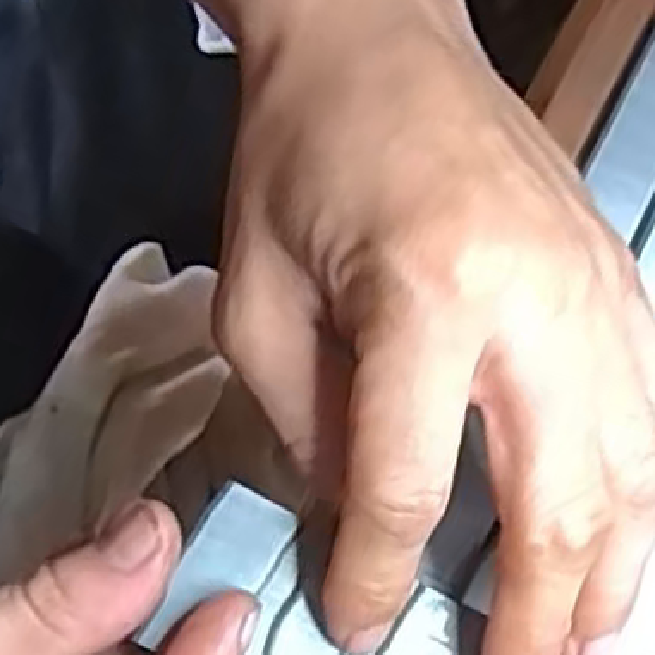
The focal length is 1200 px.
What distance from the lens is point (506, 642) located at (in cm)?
24.8

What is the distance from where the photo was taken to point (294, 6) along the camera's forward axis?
26.6cm

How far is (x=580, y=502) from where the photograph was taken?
0.757 ft

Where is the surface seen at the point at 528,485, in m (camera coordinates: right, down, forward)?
(0.039, 0.031, 0.234)

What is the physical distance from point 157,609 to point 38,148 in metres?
0.58

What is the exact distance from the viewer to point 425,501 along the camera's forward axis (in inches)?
9.14

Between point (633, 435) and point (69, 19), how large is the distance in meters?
0.63

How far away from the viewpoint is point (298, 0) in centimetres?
26.7

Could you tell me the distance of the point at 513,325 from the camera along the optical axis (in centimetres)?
23.1

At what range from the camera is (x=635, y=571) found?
0.827 ft

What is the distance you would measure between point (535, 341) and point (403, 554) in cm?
5.0

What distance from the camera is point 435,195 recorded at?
229 mm

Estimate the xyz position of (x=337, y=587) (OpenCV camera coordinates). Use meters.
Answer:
(0.002, 0.053, 0.247)

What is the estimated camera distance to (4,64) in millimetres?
790

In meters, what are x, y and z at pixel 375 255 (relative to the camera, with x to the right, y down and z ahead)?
(0.009, -0.013, 0.225)
